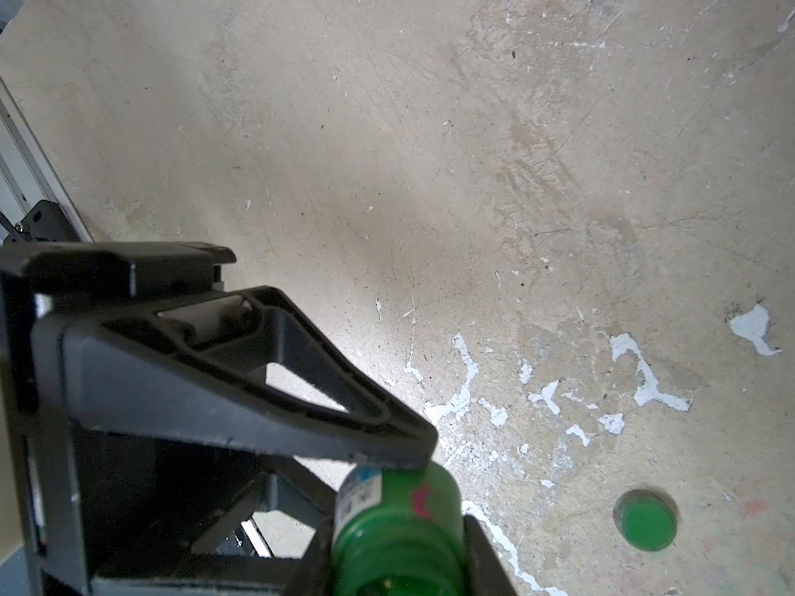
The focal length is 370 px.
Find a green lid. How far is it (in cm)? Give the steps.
Location: (646, 519)
Edges: (629, 542), (662, 498)
Apparent span = sqrt((662 - 629)^2 + (542 - 498)^2) = 55 px
True span: about 3.4 cm
Depth = focal length * true span / apparent span = 370 * 3.4 / 55 = 22.9 cm
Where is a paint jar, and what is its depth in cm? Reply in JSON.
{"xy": [397, 556], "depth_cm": 6.6}
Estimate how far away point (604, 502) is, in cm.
25.3
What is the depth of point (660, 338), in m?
0.241
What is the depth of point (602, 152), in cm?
24.3
